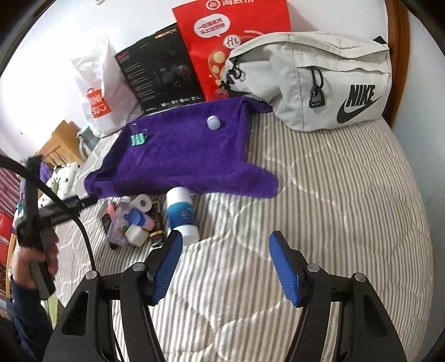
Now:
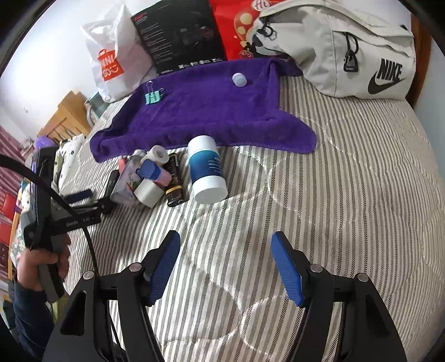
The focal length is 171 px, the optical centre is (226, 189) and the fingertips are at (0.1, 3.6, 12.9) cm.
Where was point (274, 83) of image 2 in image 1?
[243, 128]
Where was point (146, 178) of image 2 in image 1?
[134, 224]
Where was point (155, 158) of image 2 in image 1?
[139, 207]
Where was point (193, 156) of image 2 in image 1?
[170, 207]
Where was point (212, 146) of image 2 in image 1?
[186, 197]
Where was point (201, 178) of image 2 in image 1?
[177, 227]
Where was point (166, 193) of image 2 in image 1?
[150, 235]
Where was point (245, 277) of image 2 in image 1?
[215, 304]
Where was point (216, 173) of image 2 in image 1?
[189, 222]
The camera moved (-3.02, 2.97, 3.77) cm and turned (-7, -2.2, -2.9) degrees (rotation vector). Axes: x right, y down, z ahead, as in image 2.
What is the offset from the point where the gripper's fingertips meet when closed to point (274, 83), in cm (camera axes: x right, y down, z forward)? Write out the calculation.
Same point in image 1: (243, 128)
Lens distortion: too large to triangulate
Depth: about 21.5 cm
Right of the camera: about 7.3 cm
Down from the camera: about -15.9 cm
From the fingertips = (right, down, depth) - fingertips = (7.3, -15.9, 21.5) - (0.1, 3.6, 12.9) = (7.2, -19.5, 8.6) cm
Between the fingers? no
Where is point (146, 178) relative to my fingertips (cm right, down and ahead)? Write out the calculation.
Same point in image 1: (134, 224)
Lens distortion: too large to triangulate
Depth: about 18.1 cm
Right of the camera: about -9.1 cm
Down from the camera: about -1.3 cm
From the fingertips = (right, down, depth) - fingertips = (-9.1, -1.3, 18.1) - (0.1, 3.6, 12.9) = (-9.2, -4.9, 5.2) cm
Between the fingers? no
